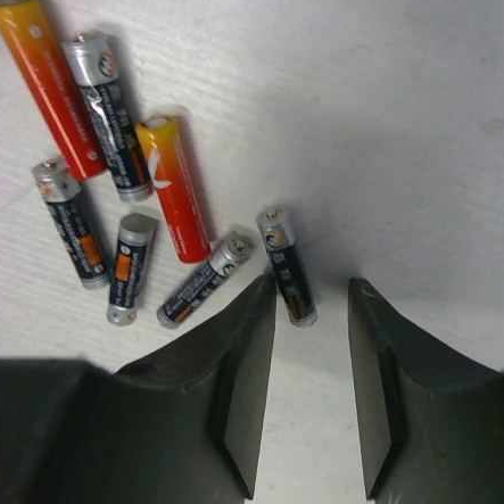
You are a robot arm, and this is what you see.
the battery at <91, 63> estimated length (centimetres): 4.2
